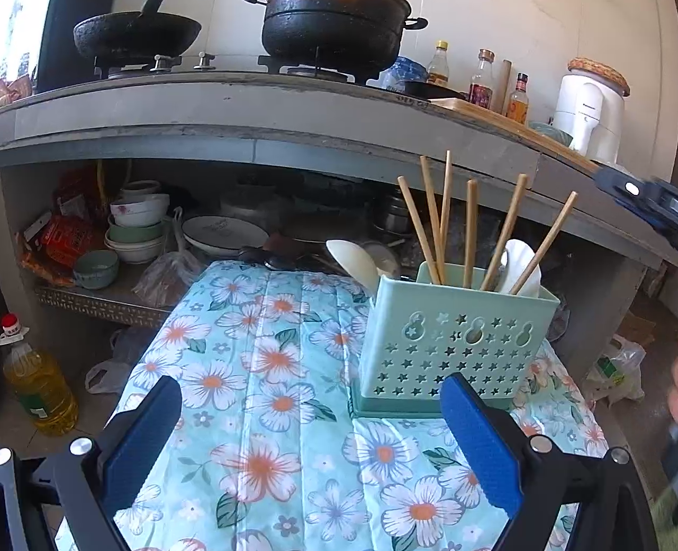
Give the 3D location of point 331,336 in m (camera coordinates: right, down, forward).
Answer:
(-0.009, 0.072, 0.378)

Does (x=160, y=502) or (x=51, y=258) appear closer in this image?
(x=160, y=502)

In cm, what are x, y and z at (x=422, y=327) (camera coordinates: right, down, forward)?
(6.9, 4.2, 25.9)

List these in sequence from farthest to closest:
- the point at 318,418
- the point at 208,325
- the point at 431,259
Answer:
the point at 208,325, the point at 431,259, the point at 318,418

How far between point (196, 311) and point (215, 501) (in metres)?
0.24

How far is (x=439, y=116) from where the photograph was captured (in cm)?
33.9

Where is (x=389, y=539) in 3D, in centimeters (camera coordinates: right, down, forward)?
(4.2, 19.3, 18.0)

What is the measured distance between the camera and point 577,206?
0.39 m

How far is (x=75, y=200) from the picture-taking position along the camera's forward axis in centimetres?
63.5

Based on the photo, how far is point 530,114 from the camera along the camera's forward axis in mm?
815

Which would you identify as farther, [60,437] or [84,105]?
[60,437]

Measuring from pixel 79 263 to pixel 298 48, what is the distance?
2.030ft

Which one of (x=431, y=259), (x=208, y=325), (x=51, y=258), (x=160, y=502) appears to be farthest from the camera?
(x=51, y=258)

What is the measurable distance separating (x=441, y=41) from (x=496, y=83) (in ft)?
0.70

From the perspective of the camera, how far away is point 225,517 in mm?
170

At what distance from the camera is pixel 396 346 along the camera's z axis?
26.7 cm

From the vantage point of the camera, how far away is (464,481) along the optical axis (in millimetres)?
226

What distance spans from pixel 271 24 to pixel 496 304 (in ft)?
1.84

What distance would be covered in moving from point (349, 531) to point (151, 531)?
143 mm

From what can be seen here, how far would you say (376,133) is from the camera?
347 mm

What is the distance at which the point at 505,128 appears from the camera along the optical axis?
353 mm

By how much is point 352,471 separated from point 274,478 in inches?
2.53

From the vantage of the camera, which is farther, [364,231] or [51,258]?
[364,231]
